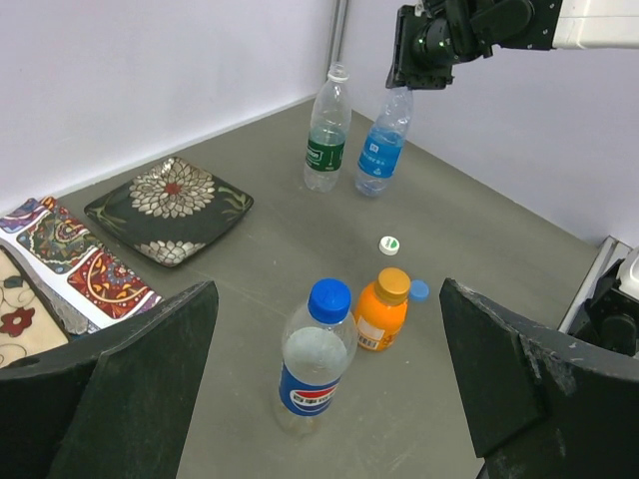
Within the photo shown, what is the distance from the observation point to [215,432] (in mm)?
422

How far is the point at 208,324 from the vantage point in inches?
5.52

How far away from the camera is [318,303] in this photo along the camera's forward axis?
0.276 m

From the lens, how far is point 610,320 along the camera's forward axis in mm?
457

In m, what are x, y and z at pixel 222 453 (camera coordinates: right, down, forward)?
(-0.109, 0.226, 0.409)

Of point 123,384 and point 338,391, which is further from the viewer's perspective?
point 338,391

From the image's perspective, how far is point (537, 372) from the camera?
0.080 meters

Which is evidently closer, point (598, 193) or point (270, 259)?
point (270, 259)

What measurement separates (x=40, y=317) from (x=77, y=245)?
4.89 inches

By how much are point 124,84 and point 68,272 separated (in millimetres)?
325

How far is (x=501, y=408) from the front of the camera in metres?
0.097

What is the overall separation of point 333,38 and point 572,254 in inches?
27.92

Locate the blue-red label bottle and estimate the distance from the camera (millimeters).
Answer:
(315, 360), 315 millimeters

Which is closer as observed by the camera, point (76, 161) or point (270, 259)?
point (270, 259)

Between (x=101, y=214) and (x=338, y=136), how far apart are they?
15.32 inches

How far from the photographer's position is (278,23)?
80.5 cm

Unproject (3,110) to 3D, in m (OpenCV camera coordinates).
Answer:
(-0.446, -0.181, 0.537)

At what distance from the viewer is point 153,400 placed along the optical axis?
0.098m
